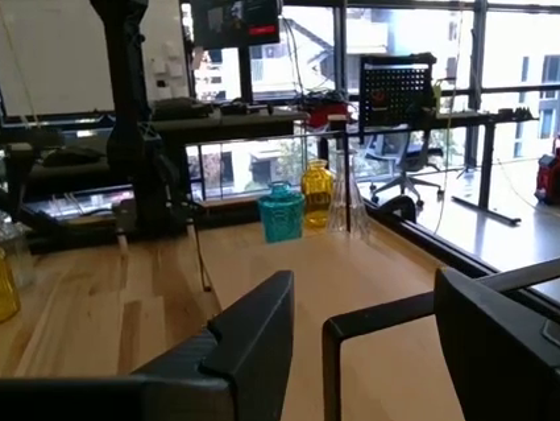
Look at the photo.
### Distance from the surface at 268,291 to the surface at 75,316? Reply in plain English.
A straight line from the surface at 75,316 to the surface at 268,291 would be 0.487 m long.

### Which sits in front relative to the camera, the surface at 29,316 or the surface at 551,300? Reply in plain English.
Comparing how far the surface at 29,316 and the surface at 551,300 are from the camera, the nearer is the surface at 551,300.

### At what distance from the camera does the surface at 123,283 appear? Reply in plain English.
The depth of the surface at 123,283 is 0.583 m.

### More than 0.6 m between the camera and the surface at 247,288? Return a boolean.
false

